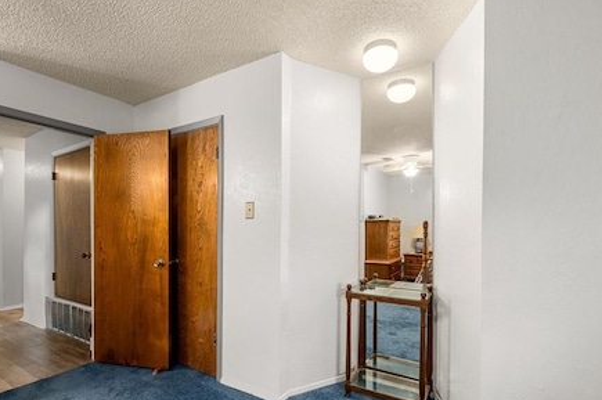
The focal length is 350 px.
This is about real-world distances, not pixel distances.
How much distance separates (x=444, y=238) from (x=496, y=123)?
803 mm

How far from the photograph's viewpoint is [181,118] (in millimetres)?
2965

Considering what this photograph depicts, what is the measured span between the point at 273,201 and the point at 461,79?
4.32ft

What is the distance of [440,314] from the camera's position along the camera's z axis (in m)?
2.16

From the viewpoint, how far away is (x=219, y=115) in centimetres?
270

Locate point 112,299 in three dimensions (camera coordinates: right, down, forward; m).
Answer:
(-1.59, 0.85, 2.87)

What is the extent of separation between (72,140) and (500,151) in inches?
154

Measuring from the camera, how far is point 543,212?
144cm

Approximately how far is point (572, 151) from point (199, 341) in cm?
265

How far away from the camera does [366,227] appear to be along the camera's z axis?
248 inches

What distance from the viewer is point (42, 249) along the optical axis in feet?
13.0

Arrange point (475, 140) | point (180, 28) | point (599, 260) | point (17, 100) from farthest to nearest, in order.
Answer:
point (17, 100) > point (180, 28) > point (475, 140) > point (599, 260)

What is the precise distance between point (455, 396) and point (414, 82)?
7.61ft

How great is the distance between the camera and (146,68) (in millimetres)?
2634

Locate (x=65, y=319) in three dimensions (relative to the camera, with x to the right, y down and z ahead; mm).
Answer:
(-2487, 1276, 3587)

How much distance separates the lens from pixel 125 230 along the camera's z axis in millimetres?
2878

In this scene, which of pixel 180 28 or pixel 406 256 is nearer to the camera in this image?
pixel 180 28

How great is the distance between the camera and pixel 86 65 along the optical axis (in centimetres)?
262

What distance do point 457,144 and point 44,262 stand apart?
4.38m

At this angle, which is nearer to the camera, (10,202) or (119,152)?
(119,152)

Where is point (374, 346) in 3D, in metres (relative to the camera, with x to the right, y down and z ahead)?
(0.59, 1.19, 2.67)

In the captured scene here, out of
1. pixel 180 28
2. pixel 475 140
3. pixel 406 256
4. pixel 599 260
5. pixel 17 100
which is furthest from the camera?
pixel 406 256

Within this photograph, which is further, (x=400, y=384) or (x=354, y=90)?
(x=354, y=90)
